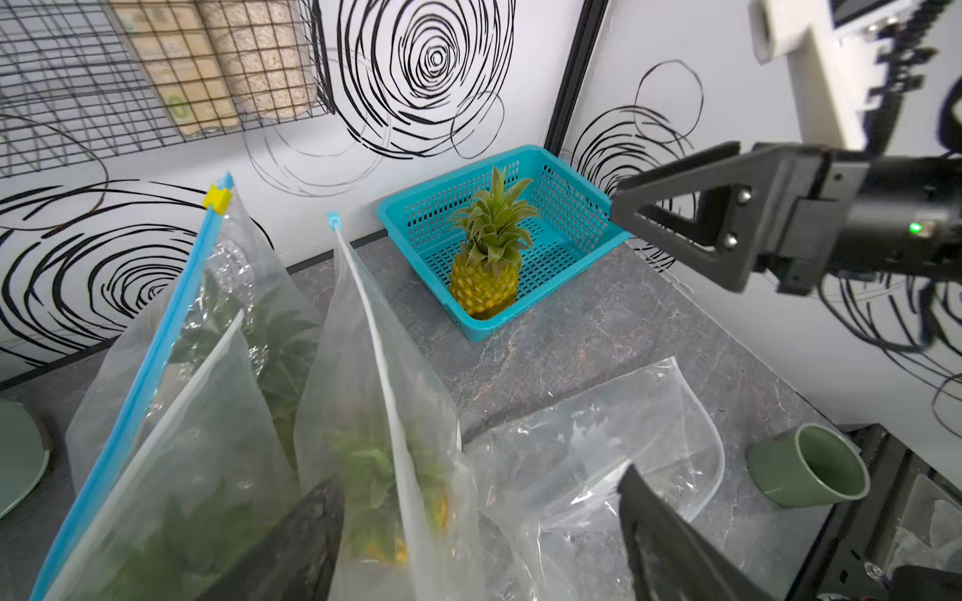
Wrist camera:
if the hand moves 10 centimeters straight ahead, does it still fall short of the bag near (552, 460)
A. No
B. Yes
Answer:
B.
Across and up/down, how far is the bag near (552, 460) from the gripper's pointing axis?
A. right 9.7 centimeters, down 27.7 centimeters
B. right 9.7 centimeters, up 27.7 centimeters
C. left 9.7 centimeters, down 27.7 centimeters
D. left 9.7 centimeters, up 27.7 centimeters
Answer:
A.
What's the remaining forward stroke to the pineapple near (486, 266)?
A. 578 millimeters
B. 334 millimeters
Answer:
B.
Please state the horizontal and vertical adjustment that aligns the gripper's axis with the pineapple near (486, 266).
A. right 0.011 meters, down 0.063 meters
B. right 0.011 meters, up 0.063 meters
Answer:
A.
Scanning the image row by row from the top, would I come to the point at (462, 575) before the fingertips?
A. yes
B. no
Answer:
B.
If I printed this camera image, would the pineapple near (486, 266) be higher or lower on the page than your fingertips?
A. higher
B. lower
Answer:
A.
